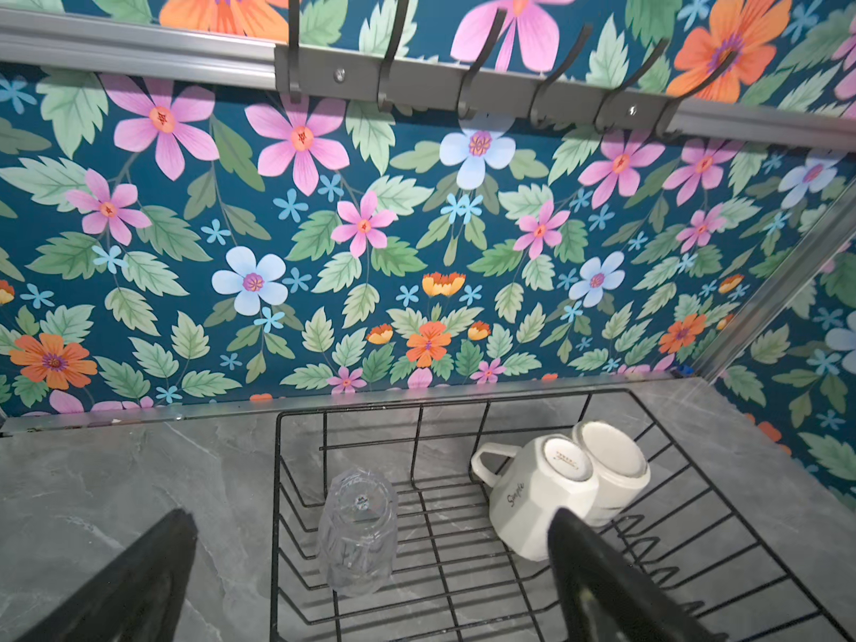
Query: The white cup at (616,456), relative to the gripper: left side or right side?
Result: right
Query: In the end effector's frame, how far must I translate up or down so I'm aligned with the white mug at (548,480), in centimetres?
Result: down by 18.4
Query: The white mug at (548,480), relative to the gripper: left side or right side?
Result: right
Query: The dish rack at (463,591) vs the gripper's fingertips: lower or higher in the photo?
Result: lower
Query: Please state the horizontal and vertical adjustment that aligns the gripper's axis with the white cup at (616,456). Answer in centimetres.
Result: right by 26.7, down by 21.5
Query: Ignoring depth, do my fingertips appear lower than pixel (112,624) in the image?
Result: no
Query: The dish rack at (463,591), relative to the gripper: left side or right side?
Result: right
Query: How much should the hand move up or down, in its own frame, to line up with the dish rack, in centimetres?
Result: down by 30.5
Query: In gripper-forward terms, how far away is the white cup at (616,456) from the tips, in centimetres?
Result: 23.0
